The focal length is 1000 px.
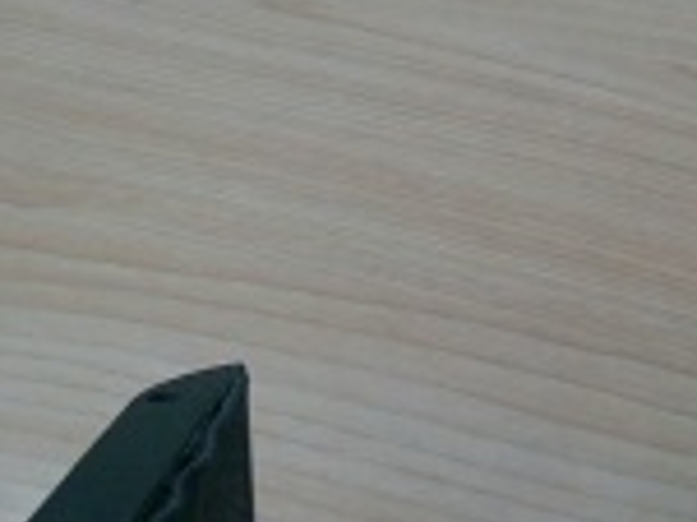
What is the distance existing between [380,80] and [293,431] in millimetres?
107

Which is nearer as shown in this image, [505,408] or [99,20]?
[505,408]

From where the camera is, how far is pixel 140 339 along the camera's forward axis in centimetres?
20.4

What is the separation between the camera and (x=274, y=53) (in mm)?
269

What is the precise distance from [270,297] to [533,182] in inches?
2.55

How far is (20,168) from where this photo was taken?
246mm

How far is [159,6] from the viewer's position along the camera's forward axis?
29.1 cm

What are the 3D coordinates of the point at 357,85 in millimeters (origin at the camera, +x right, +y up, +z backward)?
(3, 43, -257)

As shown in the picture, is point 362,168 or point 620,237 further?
point 362,168

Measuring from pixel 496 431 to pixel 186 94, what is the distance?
0.127 m

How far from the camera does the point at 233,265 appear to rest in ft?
0.708

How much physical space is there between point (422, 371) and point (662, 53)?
11.8cm

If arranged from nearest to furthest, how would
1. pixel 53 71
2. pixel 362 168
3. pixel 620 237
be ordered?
pixel 620 237, pixel 362 168, pixel 53 71

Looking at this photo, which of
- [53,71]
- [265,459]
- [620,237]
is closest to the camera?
[265,459]

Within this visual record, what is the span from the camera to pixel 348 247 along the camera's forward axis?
0.710ft

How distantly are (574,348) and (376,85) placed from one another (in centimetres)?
9.6

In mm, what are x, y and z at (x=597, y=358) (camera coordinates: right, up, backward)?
(48, -19, -188)

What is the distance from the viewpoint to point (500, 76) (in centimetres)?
25.5

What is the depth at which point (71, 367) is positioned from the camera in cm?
20.0

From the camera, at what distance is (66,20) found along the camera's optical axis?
0.290 meters

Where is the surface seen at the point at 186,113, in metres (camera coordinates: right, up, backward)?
(-0.038, 0.035, -0.255)

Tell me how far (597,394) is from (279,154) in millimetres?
98
